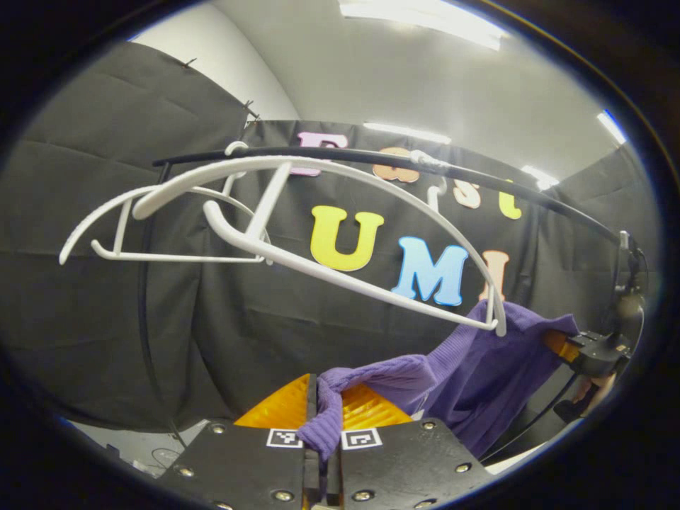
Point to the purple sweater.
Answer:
[485, 368]

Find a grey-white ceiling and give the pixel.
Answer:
(429, 85)

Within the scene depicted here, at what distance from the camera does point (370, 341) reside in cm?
86.3

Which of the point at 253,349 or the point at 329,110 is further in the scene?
the point at 329,110

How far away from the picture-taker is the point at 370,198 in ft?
3.496

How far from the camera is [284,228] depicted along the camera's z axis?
102.6 cm

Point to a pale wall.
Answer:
(216,71)

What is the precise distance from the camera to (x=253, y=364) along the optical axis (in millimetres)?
840

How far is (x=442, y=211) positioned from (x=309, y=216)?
633 millimetres

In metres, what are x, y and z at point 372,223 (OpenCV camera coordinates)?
(0.155, -0.166, 1.039)

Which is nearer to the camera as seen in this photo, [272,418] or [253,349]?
[272,418]

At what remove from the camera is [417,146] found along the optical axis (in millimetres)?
1130

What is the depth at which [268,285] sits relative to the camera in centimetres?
91.9

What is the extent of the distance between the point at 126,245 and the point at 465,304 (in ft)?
4.621

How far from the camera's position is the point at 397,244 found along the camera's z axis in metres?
1.018

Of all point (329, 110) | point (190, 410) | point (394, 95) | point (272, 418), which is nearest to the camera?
point (272, 418)

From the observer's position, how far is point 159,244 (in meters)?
0.708

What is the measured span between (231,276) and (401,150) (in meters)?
1.165

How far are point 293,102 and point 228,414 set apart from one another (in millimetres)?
3756

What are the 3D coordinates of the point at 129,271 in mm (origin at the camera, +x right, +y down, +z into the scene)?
(-791, 68, 577)
